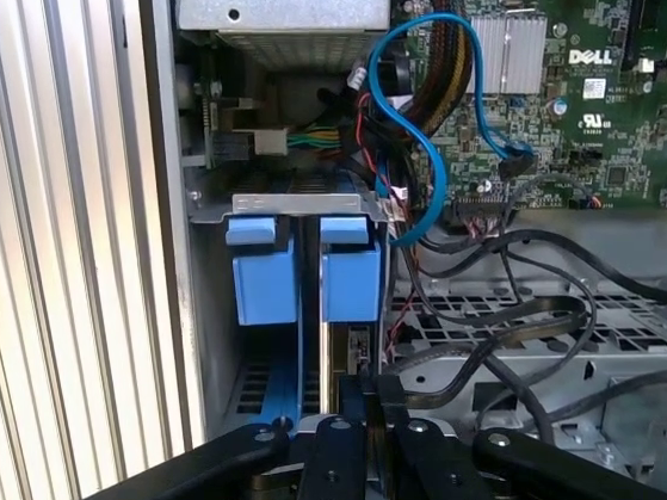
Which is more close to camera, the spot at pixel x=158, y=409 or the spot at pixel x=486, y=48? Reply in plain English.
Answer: The spot at pixel x=486, y=48 is closest.
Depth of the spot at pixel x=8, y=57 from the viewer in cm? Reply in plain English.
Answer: Around 28.9 cm.
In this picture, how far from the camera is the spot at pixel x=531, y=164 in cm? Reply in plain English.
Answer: Roughly 28.8 cm.
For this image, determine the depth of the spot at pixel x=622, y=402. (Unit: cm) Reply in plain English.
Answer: 23.8 cm, roughly.
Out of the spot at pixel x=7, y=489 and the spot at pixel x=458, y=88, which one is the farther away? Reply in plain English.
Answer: It's the spot at pixel x=7, y=489.
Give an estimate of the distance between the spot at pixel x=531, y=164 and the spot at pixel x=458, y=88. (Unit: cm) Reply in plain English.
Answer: About 9.5 cm apart.
